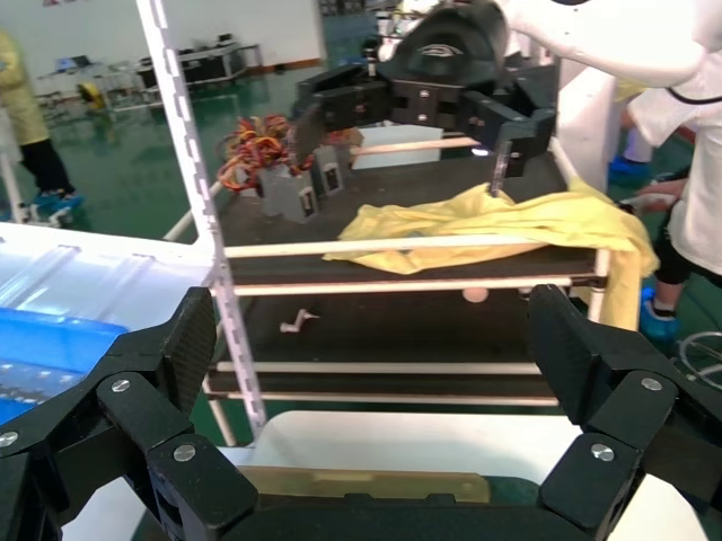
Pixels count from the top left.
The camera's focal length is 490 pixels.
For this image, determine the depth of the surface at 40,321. From the viewpoint of this photo, the surface at 40,321 is 0.45 m away.
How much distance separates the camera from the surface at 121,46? The distance between the lens and the surface at 121,46 is 5.52 m.
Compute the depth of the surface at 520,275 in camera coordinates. The surface at 520,275 has a depth from the camera of 1.17 m.
